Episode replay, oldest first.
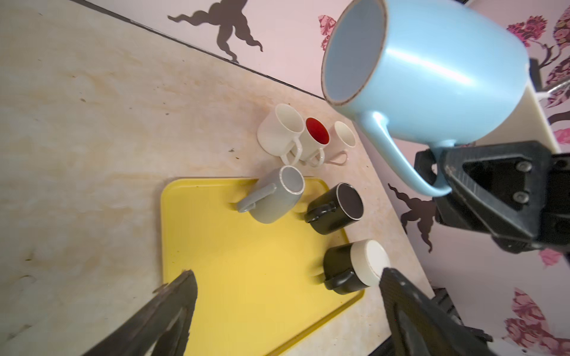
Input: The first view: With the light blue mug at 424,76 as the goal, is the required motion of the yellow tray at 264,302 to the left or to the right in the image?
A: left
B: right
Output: B
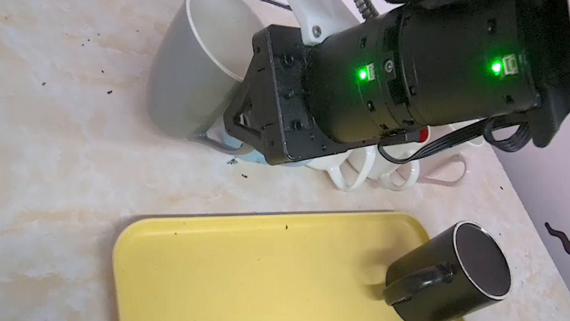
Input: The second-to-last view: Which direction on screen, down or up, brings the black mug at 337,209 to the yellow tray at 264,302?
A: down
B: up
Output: A
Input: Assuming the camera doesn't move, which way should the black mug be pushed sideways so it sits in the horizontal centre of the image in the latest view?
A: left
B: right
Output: A
